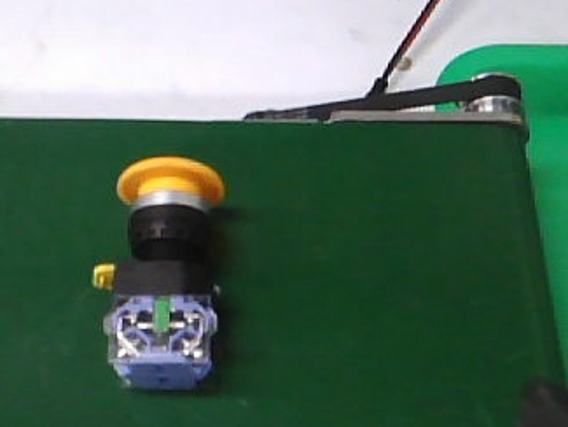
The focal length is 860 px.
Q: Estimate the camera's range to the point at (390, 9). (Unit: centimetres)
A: Roughly 48.1 centimetres.
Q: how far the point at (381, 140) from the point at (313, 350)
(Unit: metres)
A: I get 0.095 metres.
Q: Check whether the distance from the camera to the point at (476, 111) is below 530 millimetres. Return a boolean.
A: true
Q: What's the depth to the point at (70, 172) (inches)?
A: Somewhere near 13.1 inches.
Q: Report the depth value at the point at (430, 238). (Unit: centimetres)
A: I'd estimate 32.3 centimetres.
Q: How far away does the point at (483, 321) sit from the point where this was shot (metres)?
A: The point at (483, 321) sits about 0.306 metres away.
